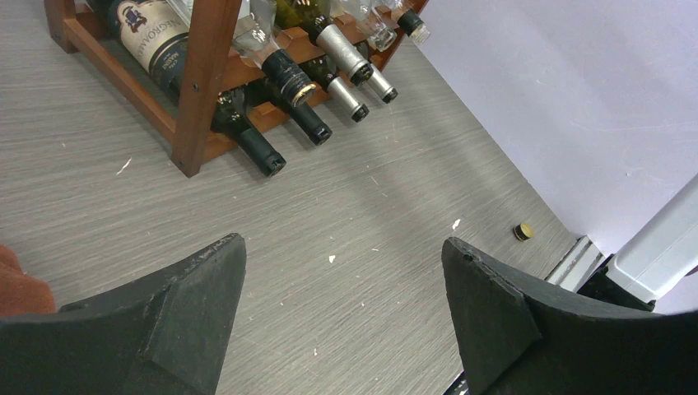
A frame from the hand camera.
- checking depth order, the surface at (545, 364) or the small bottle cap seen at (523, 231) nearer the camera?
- The surface at (545, 364).
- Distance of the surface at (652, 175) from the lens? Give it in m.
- About 0.617 m.
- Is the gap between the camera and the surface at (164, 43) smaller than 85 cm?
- Yep.
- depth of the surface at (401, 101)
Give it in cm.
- About 67.0 cm.
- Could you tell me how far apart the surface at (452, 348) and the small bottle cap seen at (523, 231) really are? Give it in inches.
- About 10.7 in.
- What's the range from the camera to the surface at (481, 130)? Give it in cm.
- About 75.5 cm.
